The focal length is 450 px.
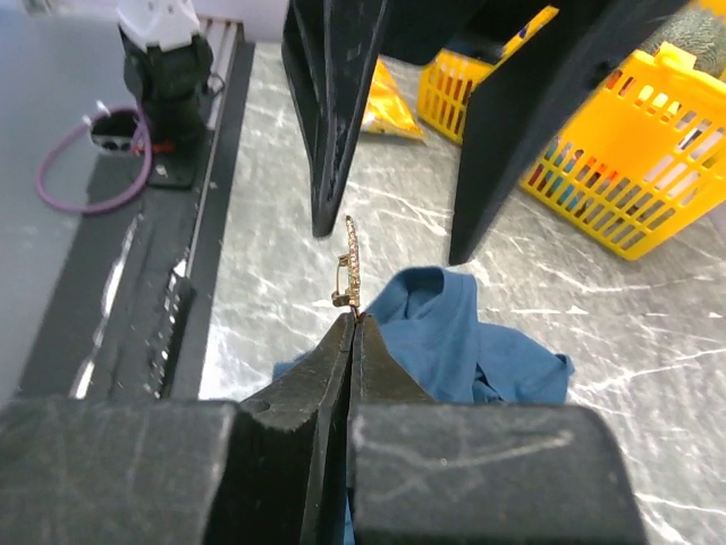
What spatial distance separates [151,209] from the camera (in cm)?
51.0

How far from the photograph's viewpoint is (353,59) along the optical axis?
12.5 centimetres

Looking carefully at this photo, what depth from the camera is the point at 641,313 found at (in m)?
0.547

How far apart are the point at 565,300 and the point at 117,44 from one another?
740mm

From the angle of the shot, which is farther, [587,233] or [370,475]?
[587,233]

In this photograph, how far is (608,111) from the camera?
0.479 m

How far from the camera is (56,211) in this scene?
485 millimetres

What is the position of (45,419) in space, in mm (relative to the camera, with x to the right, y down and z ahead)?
(-24, 11, 33)

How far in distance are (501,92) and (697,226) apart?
26.19 inches

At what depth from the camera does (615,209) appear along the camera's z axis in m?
0.547

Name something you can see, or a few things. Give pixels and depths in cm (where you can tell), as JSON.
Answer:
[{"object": "gold brooch", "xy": [351, 262]}, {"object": "table", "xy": [255, 239], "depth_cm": 51.5}]

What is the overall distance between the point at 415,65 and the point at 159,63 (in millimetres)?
392

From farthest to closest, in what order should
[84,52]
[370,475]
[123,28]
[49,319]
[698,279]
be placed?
[84,52]
[698,279]
[123,28]
[49,319]
[370,475]

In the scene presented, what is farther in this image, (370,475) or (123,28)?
(123,28)

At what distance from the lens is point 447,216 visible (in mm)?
585

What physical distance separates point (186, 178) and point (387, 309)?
298mm

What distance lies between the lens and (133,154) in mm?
549

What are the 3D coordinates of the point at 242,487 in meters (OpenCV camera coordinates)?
(-0.011, 0.018, 0.036)
